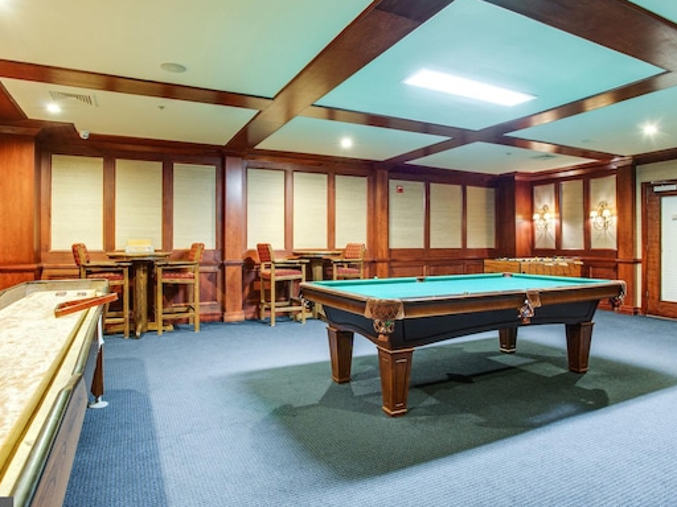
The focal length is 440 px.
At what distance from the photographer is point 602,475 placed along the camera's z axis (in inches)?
91.2

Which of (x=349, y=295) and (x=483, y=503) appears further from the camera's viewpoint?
(x=349, y=295)

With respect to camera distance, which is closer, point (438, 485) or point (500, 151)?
point (438, 485)

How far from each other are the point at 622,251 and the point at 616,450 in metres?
6.23

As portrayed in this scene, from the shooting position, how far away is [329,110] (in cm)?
503

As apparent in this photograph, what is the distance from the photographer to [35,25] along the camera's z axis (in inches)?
122

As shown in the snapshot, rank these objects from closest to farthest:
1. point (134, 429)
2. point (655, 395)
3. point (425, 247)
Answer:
1. point (134, 429)
2. point (655, 395)
3. point (425, 247)

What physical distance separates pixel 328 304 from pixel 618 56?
3.08 m

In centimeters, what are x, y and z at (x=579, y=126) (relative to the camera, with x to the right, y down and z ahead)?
(312, -165, 562)

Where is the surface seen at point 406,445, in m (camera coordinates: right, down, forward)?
(0.41, 1.16, 2.69)

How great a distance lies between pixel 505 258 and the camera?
9.54m

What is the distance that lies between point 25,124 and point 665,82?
7.05m

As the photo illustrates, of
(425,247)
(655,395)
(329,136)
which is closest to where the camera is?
(655,395)

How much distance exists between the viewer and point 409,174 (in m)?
8.72

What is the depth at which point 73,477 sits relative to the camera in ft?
7.65

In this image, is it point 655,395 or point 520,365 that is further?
point 520,365

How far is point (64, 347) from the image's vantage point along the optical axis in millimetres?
1605

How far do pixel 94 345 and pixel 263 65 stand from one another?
105 inches

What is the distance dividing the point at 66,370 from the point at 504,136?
6181 millimetres

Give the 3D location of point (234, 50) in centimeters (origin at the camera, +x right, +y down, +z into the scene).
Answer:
(-83, -163, 353)

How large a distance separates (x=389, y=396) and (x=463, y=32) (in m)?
2.69

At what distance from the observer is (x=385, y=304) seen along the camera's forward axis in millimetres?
2817

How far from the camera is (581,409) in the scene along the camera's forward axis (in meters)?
3.22
